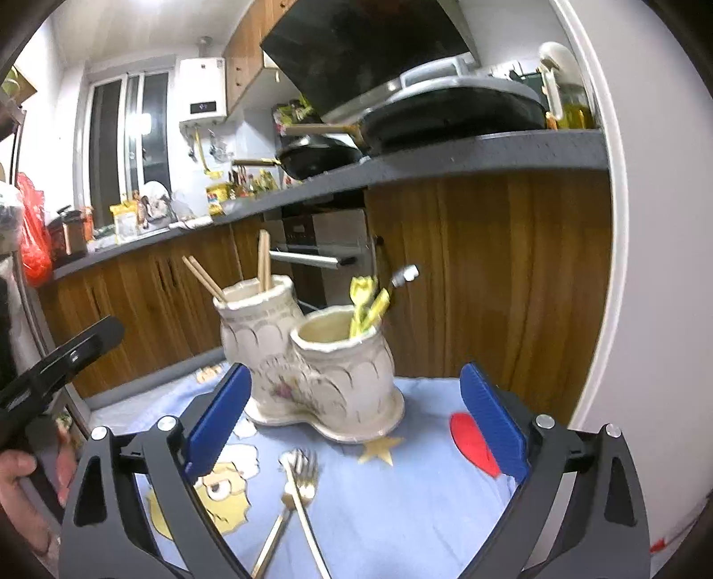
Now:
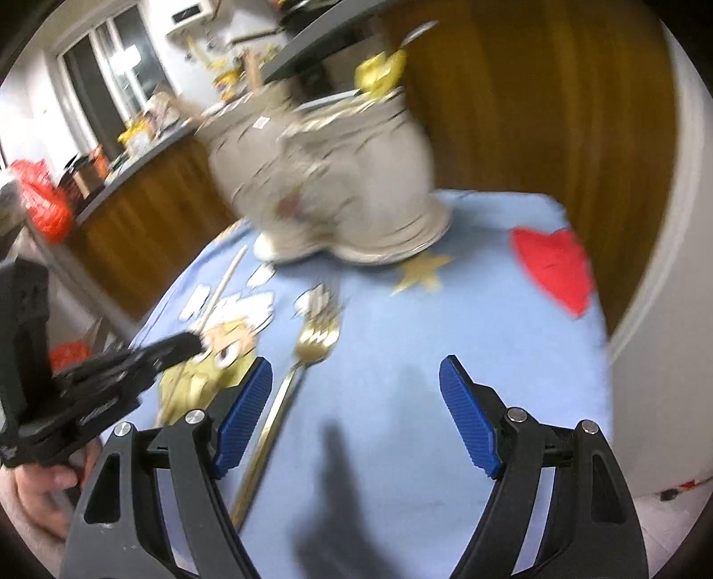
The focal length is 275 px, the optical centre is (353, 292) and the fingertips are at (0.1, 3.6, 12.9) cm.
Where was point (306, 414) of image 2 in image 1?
[293, 551]
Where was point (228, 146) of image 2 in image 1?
[243, 334]
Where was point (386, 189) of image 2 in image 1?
[362, 397]
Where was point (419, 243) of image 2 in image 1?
[380, 430]
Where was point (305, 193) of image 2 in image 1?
[300, 386]
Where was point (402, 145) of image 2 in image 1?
[377, 367]
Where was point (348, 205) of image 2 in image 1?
[333, 404]
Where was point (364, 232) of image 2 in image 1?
[341, 423]
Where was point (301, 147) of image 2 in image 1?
[302, 357]
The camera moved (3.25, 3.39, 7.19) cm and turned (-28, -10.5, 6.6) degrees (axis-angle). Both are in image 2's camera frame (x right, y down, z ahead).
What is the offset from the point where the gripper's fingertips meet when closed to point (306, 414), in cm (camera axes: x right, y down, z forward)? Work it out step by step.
Same point in image 1: (293, 551)
Lens distortion: too large to triangulate
Estimated depth: about 14.3 cm
Right of the camera: about -2.7 cm
Down from the camera: about 6.9 cm
From the fingertips = (right, down, depth) - fingertips = (-2.7, 6.9, 14.3) - (0.1, 3.6, 12.9) = (-2.8, 3.3, 1.4) cm
Between the fingers? no
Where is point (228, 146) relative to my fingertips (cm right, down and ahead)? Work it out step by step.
Same point in image 1: (243, 334)
Lens distortion: too large to triangulate
Estimated depth: about 16.1 cm
Right of the camera: about -8.9 cm
Down from the camera: about -10.4 cm
From the fingertips = (right, down, depth) - fingertips = (-8.9, -10.4, 16.1) - (0.1, 3.6, 12.9) = (-9.0, -14.0, 3.2) cm
Between the fingers? no
